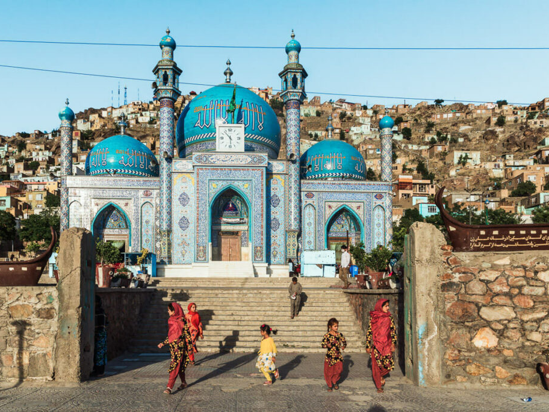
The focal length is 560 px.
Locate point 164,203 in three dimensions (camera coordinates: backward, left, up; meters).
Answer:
(-26.43, 5.18, 0.13)

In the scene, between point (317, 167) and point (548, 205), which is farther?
point (548, 205)

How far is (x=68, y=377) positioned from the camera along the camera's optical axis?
8947 millimetres

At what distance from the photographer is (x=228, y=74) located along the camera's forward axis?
31.9 metres

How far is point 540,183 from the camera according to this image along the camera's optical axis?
2717 inches

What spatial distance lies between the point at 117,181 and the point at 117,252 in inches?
227

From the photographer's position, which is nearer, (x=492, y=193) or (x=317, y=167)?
(x=317, y=167)

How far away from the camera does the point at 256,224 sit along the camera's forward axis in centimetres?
2590

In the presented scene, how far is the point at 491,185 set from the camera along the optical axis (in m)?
76.7

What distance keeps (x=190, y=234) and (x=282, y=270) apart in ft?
15.1

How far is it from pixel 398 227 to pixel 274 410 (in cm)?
3289

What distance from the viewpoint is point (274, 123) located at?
3017 centimetres

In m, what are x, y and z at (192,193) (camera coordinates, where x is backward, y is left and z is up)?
(-26.45, 3.88, 0.58)

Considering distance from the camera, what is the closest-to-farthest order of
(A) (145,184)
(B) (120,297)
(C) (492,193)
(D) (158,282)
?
(B) (120,297), (D) (158,282), (A) (145,184), (C) (492,193)

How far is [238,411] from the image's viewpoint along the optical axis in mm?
7307

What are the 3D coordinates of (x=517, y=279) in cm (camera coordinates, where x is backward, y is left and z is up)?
(-888, -385, -117)

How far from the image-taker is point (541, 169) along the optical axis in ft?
228

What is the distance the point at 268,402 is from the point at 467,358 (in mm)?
3274

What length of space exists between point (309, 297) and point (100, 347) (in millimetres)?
7919

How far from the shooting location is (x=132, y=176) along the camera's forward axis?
29140mm

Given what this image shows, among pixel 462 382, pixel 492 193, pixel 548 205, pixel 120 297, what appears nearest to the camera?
pixel 462 382

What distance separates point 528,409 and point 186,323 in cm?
503
